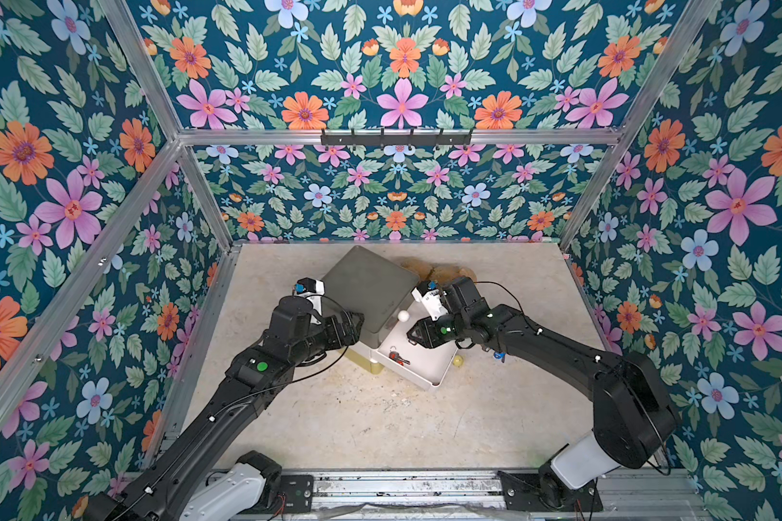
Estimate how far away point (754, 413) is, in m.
0.647
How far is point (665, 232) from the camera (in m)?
0.841
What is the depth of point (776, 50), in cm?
60.2
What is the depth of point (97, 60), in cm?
71.2
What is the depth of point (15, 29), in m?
0.554
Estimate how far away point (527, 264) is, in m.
1.181
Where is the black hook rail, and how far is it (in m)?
(353, 138), 0.940 m
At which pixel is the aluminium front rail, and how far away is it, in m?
(362, 506), 0.740 m
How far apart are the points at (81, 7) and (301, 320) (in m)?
0.740
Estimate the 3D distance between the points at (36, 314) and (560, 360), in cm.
84.3
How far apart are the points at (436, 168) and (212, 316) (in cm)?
80.9
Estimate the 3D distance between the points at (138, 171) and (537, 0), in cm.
95.7
